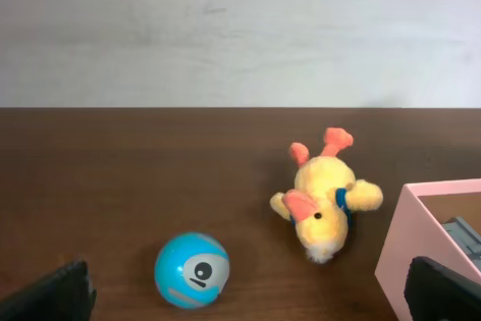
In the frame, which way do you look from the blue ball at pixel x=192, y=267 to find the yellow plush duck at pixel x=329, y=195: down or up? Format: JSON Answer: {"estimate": "up"}
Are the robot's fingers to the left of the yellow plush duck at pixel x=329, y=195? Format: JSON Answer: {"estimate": true}
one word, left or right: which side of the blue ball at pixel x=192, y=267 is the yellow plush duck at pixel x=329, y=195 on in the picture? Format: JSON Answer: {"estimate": "right"}
